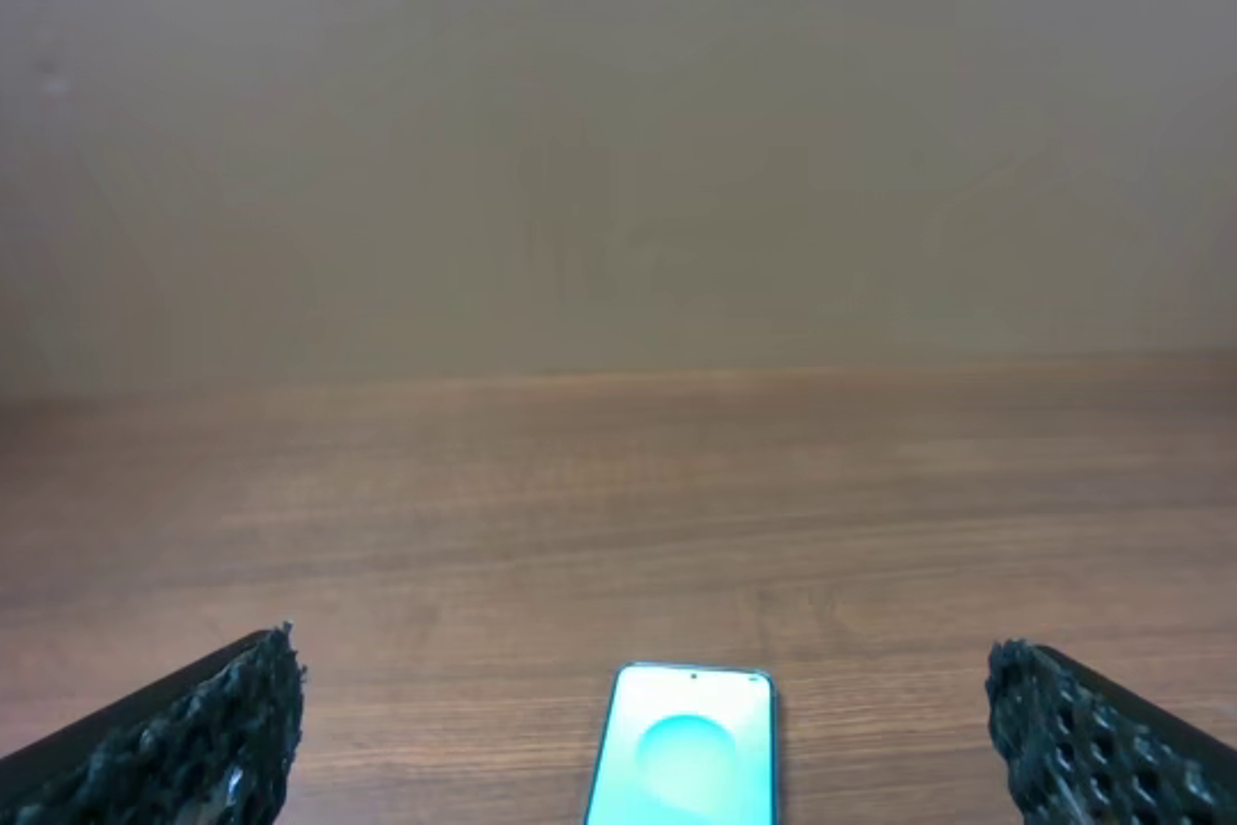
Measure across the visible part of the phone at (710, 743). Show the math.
Physical size: about 7.0 cm
Edge pixels: (601, 743), (775, 743)
Size in pixels = 775 - 601 = 174 px
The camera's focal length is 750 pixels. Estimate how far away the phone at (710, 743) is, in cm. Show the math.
Distance from the camera = focal length * physical size / size in pixels = 750 * 7.0 / 174 = 30.2 cm
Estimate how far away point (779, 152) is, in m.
0.555
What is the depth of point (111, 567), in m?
0.404
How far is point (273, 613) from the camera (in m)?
0.371
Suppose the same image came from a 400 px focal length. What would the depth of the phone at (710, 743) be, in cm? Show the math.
Distance from the camera = focal length * physical size / size in pixels = 400 * 7.0 / 174 = 16.1 cm
